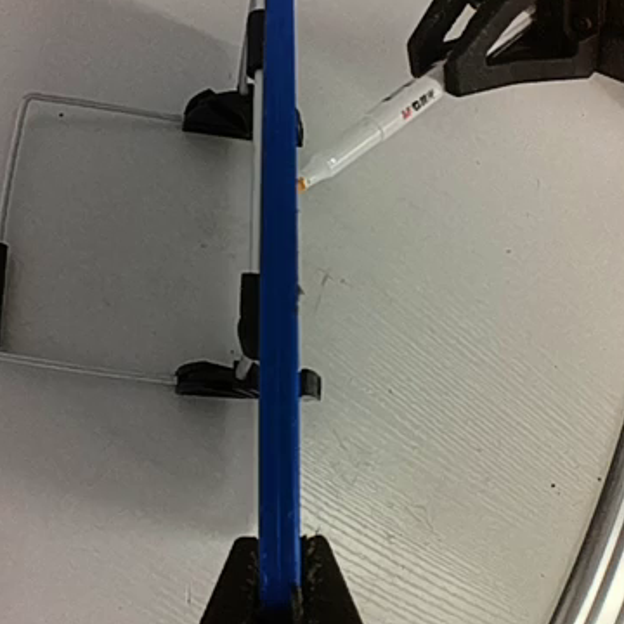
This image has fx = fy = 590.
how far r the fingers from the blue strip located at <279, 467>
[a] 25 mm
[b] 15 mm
[a]

